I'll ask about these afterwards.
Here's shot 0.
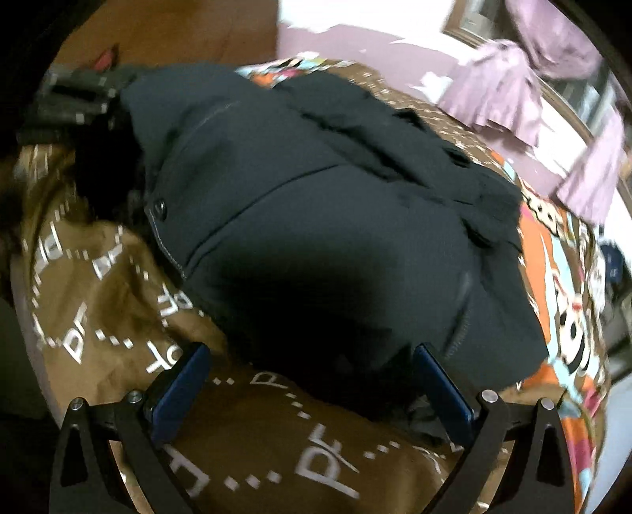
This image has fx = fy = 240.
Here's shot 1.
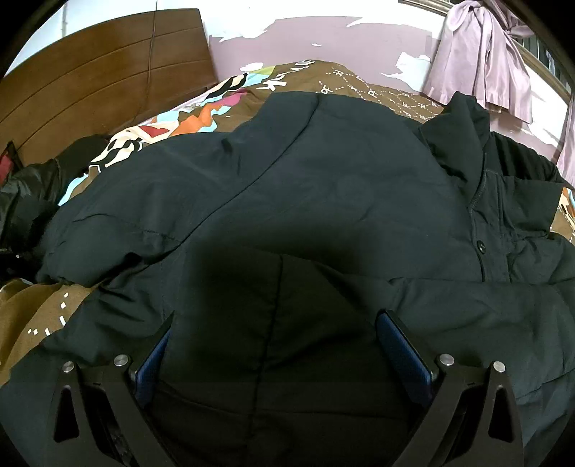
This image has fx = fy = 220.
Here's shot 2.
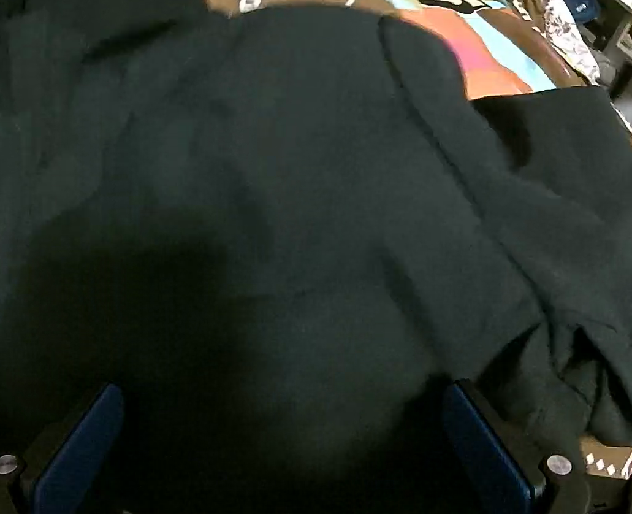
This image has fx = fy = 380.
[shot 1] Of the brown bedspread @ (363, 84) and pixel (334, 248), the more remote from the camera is the brown bedspread @ (363, 84).
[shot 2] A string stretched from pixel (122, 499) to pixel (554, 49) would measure 0.852 metres.
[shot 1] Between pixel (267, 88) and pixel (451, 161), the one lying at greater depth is pixel (267, 88).
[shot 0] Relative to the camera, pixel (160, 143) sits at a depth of 0.115 metres.
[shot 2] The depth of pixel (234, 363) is 0.105 metres.
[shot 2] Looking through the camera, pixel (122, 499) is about 0.084 metres away.
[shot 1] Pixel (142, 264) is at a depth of 0.118 metres.
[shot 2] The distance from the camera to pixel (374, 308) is 0.121 metres.
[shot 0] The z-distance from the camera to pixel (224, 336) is 0.151 metres.
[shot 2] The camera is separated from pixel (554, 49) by 0.545 metres.
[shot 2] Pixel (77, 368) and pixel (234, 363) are 0.050 metres apart.
